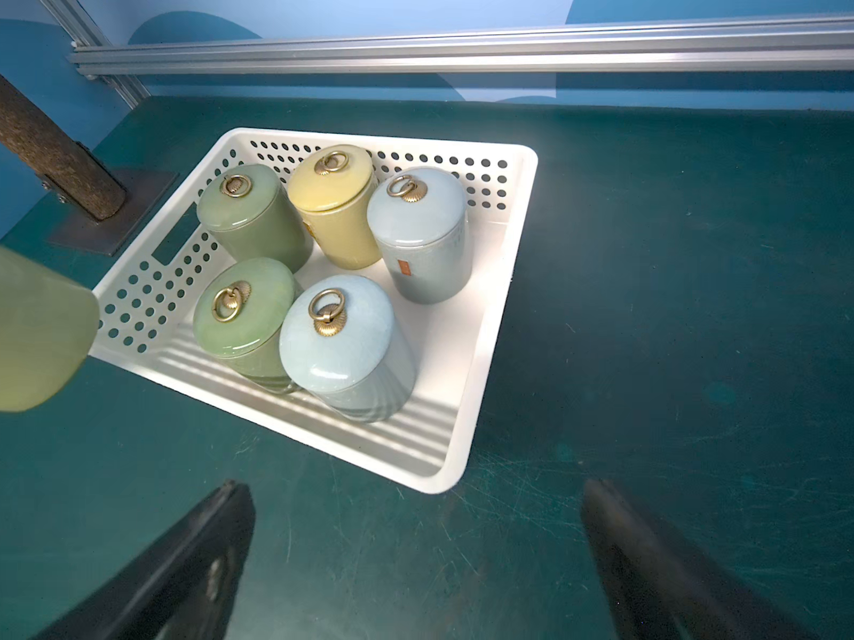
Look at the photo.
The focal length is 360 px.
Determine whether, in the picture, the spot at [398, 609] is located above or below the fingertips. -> below
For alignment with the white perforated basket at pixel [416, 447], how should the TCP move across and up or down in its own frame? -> 0.4 cm to the right and 12.8 cm down
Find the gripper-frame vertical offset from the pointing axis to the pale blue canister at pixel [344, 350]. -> 3.6 cm down
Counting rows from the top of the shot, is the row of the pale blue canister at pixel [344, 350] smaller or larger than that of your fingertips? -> smaller
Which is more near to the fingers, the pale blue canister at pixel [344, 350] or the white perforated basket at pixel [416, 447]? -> the pale blue canister
